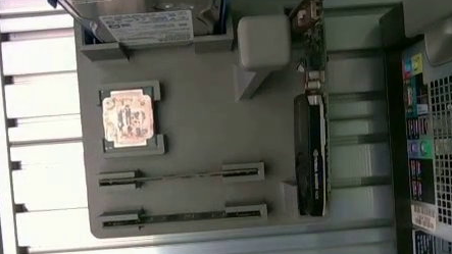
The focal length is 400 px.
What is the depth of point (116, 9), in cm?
25.3
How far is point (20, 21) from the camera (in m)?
0.367
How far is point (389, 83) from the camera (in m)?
0.353
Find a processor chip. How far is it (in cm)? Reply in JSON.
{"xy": [127, 110], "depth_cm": 34.7}
